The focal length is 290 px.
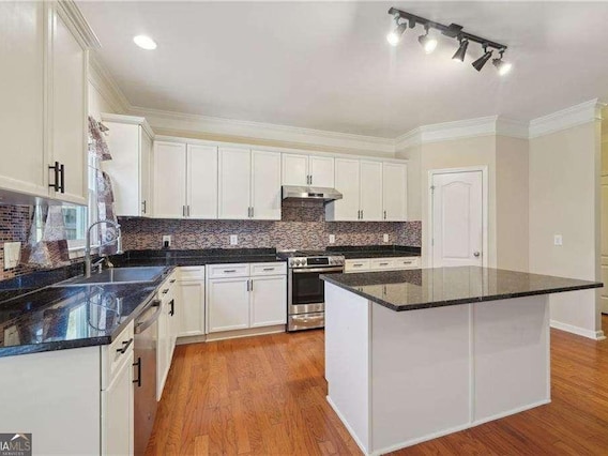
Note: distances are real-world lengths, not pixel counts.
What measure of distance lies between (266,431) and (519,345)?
1.79 m

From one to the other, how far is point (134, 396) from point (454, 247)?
3834 mm

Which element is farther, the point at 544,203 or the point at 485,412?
the point at 544,203

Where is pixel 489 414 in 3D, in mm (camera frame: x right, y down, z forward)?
(1224, 1232, 1906)

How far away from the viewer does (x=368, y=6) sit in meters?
1.83

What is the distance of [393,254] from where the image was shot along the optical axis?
14.0 feet

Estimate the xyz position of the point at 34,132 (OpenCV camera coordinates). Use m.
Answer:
(-1.06, -0.38, 1.16)

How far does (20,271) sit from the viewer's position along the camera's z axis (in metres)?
1.57

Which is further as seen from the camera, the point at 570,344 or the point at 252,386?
the point at 570,344

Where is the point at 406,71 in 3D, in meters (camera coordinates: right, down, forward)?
(0.91, -1.40, 2.59)

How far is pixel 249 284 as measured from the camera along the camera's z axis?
3.30 m

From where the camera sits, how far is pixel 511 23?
1.97 m

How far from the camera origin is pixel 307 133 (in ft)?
13.6

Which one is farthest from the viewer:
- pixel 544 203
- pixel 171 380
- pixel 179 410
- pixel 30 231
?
pixel 544 203

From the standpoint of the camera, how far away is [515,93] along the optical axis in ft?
9.97

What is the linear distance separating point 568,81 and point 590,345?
8.88ft

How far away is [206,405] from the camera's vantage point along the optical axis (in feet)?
6.80

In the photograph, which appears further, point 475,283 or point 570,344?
point 570,344

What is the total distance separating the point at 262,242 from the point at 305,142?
5.08ft

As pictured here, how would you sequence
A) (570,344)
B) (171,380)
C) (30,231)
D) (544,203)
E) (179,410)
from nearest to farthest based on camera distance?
1. (30,231)
2. (179,410)
3. (171,380)
4. (570,344)
5. (544,203)

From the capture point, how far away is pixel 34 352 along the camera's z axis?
3.15 feet

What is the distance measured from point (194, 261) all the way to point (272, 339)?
1237mm

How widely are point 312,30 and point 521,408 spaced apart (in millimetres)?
3005
